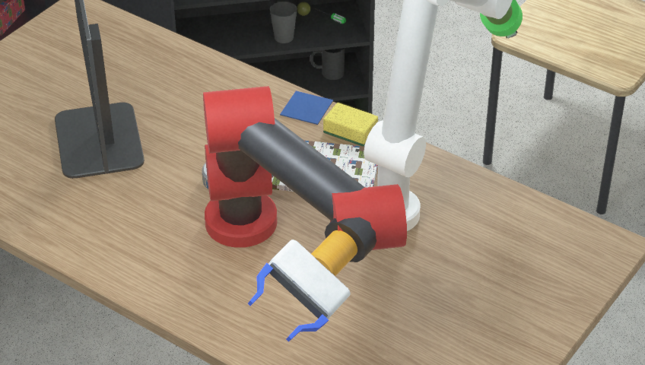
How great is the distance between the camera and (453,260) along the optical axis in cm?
281.6

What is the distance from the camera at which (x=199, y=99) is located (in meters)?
3.191

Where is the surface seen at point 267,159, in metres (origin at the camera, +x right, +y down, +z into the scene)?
(-0.096, -0.040, 2.544)

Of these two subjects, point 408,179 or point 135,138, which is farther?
point 135,138

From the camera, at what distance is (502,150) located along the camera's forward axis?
4423 millimetres

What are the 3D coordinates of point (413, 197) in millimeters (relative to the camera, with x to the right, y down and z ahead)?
(181, 29, 2899)

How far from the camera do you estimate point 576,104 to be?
4.590 metres

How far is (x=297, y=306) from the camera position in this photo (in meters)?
2.725

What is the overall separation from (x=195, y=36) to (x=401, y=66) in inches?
63.81

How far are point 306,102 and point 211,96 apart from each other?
632 mm

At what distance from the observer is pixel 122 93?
3206 mm

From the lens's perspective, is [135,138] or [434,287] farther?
[135,138]

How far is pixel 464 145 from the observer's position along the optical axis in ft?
14.575

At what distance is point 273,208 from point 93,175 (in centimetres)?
39.9

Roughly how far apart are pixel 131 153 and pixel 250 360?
620 mm

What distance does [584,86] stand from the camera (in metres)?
4.659

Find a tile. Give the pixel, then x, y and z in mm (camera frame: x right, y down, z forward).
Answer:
(306, 107), at (-34, -162, 3163)

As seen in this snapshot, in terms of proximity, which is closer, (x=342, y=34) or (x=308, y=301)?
(x=308, y=301)

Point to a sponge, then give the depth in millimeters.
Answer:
[349,124], 3063 millimeters
